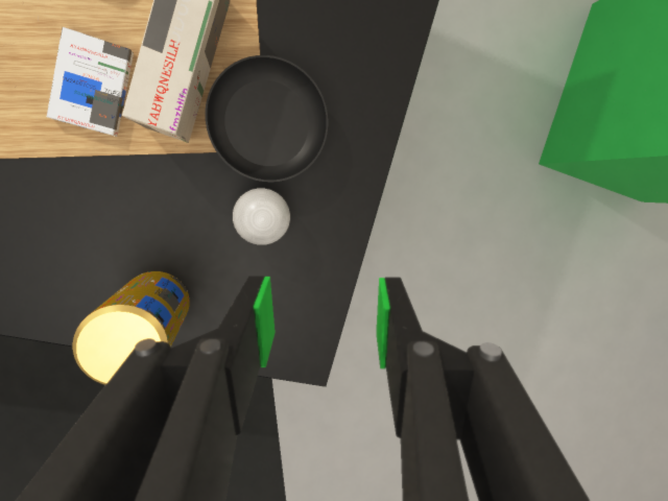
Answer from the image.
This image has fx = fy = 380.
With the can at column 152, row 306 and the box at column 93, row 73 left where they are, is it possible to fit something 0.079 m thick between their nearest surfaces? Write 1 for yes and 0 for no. 1
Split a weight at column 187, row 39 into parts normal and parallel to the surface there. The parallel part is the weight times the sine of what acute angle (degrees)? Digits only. 0
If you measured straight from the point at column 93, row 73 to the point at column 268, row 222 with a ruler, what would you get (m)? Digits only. 0.206
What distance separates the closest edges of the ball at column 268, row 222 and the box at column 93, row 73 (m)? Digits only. 0.127
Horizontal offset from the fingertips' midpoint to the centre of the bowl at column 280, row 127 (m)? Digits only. 0.100
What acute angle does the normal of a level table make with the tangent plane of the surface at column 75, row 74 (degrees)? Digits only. 90
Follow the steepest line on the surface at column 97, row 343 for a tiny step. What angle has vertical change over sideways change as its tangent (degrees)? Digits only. 0
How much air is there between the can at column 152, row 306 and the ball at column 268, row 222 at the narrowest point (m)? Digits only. 0.081
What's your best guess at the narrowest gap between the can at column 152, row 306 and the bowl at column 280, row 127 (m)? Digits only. 0.127
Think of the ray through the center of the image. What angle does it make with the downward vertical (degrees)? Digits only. 16
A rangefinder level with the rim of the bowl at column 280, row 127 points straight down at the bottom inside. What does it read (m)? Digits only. 0.023
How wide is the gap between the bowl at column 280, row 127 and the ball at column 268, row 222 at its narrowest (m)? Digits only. 0.007
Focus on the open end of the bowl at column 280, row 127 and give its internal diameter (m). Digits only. 0.113
